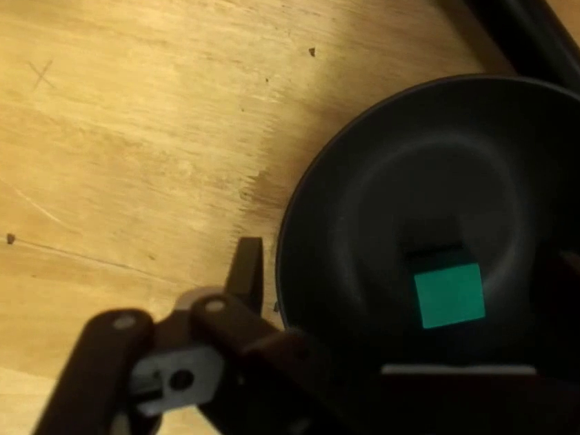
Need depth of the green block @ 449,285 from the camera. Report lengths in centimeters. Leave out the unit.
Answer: 25.5
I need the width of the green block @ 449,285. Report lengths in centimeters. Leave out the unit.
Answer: 3.2
